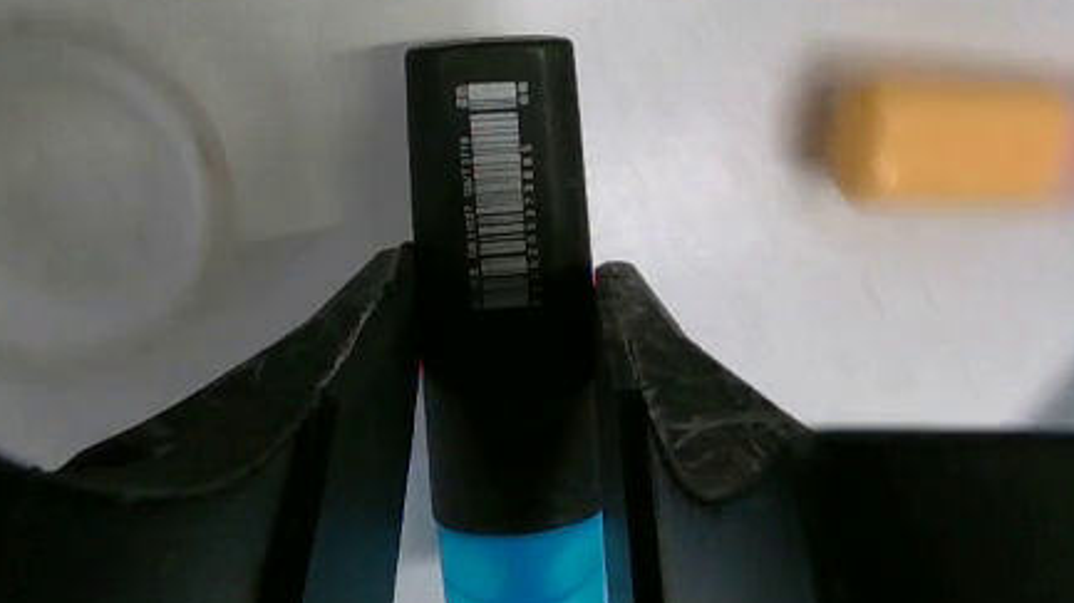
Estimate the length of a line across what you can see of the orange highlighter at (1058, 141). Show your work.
True size: about 2.3 cm
Endpoints: (1057, 200), (1060, 81)
Size in pixels = sqrt((1060 - 1057)^2 + (200 - 81)^2) = 119 px
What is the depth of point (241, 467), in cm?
6.8
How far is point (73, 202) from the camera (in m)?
0.151
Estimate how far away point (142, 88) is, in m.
0.150
